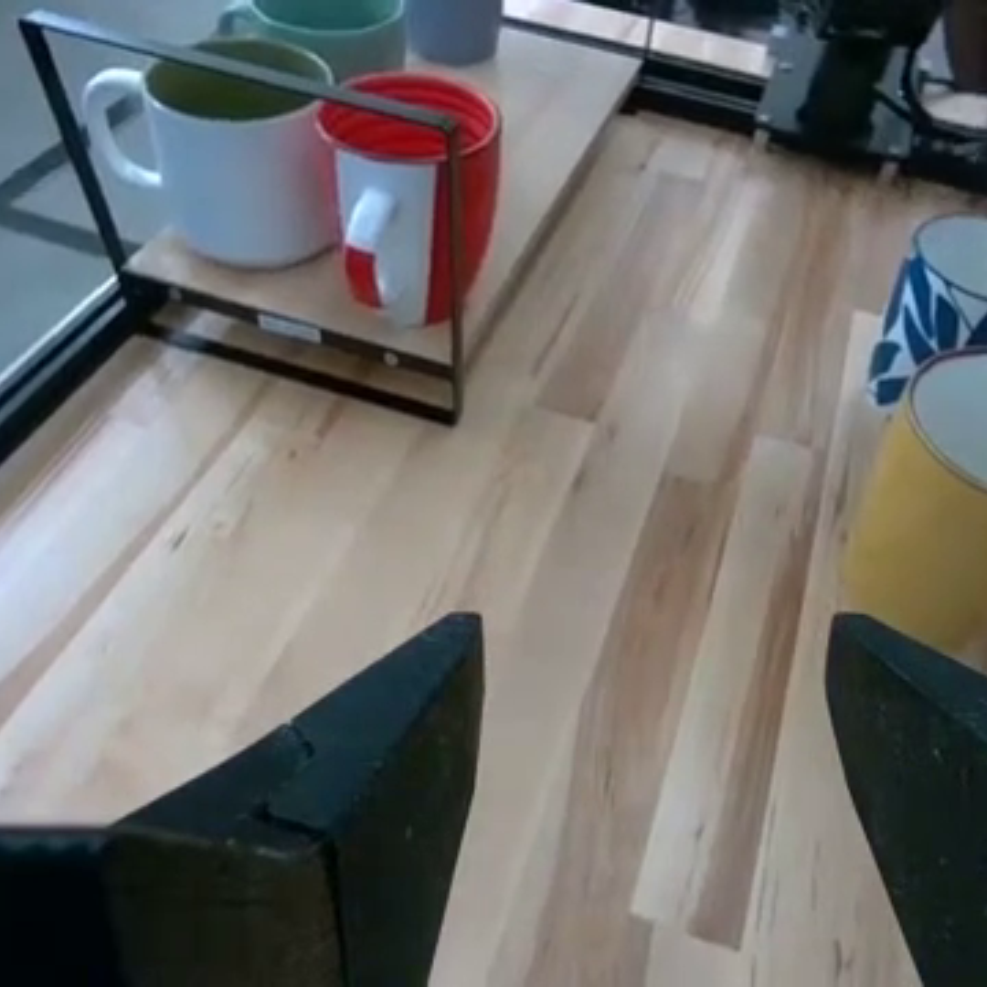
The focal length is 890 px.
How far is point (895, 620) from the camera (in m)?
0.431
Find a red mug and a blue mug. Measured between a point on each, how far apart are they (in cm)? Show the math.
Red mug: pixel (396, 182), depth: about 39.3 cm
Blue mug: pixel (985, 286), depth: about 47.6 cm
Gap in the image plane: about 30.1 cm
Depth gap = 47.6 - 39.3 = 8.3 cm
Straight-line distance = sqrt(gap in the image plane^2 + depth gap^2) = sqrt(30.1^2 + 8.3^2) = 31.2 cm
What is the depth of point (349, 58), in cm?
48.9
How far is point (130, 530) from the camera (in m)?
0.431
